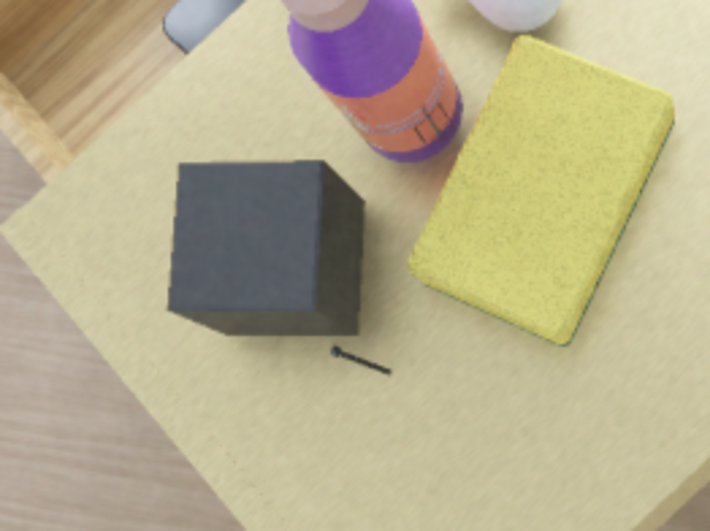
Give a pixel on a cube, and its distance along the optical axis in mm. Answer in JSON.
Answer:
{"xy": [266, 247], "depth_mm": 457}

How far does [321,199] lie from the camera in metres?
0.457

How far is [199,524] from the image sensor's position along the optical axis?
0.794 metres

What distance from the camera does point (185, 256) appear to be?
1.530ft

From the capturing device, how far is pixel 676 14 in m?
0.494

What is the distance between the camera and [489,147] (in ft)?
1.558

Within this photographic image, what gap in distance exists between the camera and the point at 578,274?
0.452m

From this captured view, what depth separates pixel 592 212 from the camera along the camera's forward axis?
17.97 inches

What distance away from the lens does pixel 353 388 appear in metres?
0.497
